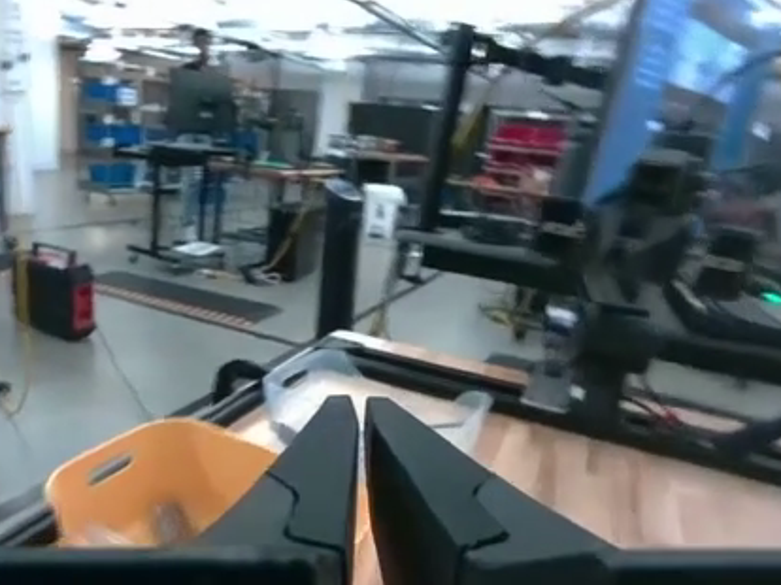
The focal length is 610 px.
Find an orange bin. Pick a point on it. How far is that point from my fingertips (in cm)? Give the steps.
Where the fingertips would meet: pixel (362, 422), depth ≈ 11.0 cm
Orange bin: pixel (176, 463), depth ≈ 49.9 cm
Forward = object depth − fingertip depth = 49.9 − 11.0 = 38.9 cm
Right of the fingertips ≈ -11.5 cm
Down from the fingertips ≈ 10.2 cm
Total distance = √(forward² + right² + down²) = √(38.9² + (-11.5)² + 10.2²) = 41.8 cm
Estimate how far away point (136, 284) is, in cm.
424.2
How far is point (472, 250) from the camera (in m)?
1.13
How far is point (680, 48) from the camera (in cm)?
95.4
